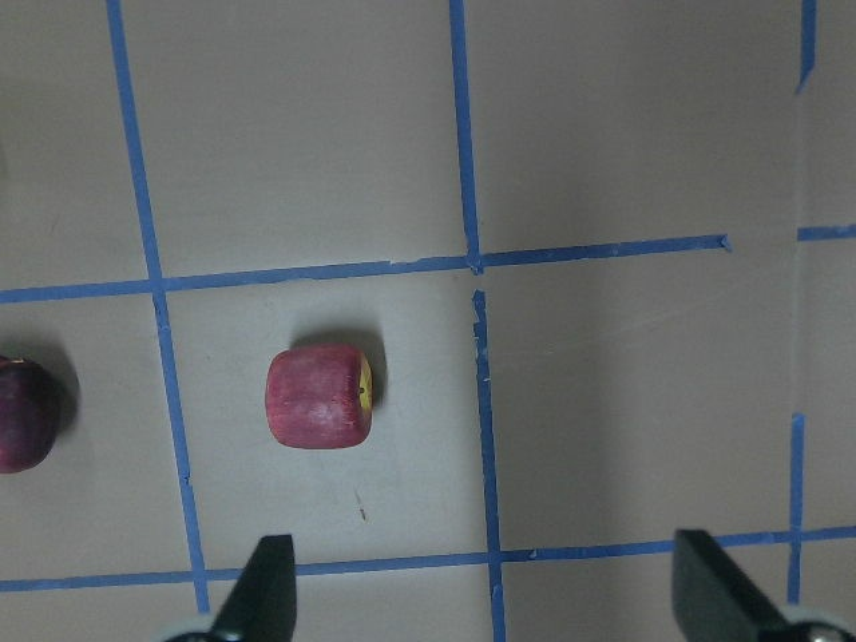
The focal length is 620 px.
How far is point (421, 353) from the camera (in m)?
0.474
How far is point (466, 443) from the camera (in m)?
0.485
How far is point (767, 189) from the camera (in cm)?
44.9
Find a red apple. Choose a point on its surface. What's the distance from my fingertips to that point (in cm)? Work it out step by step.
Where the fingertips would meet: at (479, 545), depth: about 16.0 cm
Red apple: at (317, 397), depth: about 41.4 cm
Ahead = object depth - fingertip depth = 41.4 - 16.0 = 25.4 cm
Right of the fingertips: about -8.8 cm
Down from the fingertips: about -0.8 cm
Total distance = sqrt(ahead^2 + right^2 + down^2) = sqrt(25.4^2 + (-8.8)^2 + (-0.8)^2) = 26.9 cm
